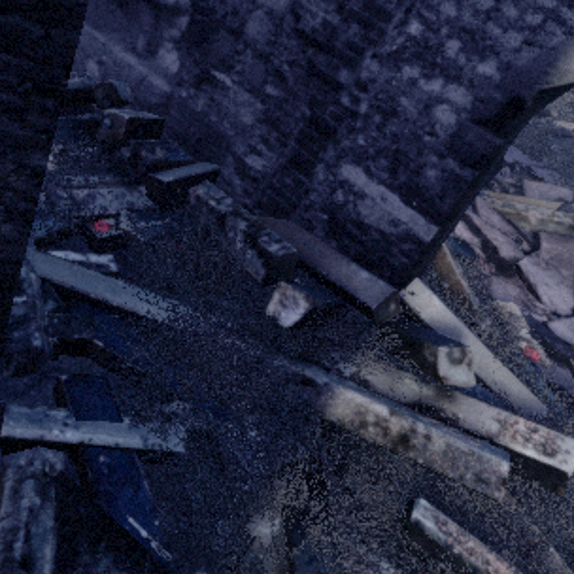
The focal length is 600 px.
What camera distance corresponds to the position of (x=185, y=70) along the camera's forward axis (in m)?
4.26

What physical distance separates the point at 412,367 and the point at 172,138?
236cm

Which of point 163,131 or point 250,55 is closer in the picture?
point 250,55

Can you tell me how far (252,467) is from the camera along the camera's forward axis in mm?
2886

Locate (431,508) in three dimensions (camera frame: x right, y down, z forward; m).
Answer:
(0.64, 0.97, 3.00)

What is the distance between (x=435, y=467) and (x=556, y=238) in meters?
4.36

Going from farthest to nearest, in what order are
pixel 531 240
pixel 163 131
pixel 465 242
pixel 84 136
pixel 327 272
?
pixel 531 240 → pixel 465 242 → pixel 163 131 → pixel 84 136 → pixel 327 272

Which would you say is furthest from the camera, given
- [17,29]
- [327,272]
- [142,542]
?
[327,272]

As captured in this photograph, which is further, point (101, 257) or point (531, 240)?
point (531, 240)

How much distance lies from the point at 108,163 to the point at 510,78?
273cm

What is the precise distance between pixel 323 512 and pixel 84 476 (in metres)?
1.00

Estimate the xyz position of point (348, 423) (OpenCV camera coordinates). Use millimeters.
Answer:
(297, 649, 3210)

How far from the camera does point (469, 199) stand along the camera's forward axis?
12.1 ft

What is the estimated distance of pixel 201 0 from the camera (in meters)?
3.94

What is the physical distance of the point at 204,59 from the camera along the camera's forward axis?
13.6 feet

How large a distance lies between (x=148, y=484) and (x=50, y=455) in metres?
0.48

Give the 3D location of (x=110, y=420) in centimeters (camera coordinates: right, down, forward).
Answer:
(-80, 57, 283)

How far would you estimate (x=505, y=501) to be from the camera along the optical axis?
3284mm

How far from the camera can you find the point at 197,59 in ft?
13.7

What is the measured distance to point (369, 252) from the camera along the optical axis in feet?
12.9

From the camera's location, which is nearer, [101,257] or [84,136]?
[101,257]

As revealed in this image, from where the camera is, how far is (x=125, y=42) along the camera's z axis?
442cm

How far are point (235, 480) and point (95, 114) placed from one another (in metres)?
3.18
